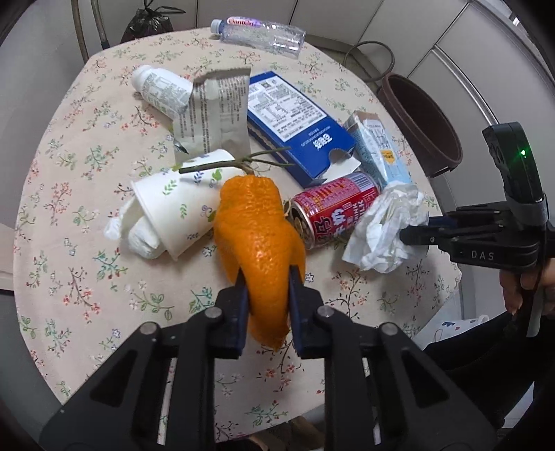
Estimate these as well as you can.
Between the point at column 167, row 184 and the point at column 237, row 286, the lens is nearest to the point at column 237, row 286.
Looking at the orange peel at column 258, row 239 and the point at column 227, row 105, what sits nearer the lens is the orange peel at column 258, row 239.
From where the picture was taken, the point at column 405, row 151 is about 29.2 cm away.
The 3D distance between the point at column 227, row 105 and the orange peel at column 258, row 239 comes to 12.9 cm.
